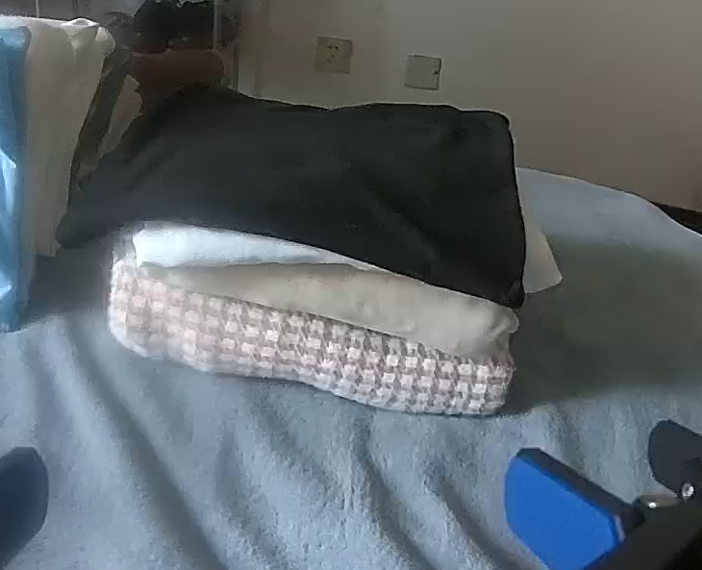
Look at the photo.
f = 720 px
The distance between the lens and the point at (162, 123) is 1.5 ft.
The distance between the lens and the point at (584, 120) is 5.3 ft.
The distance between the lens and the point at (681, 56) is 4.9 ft.
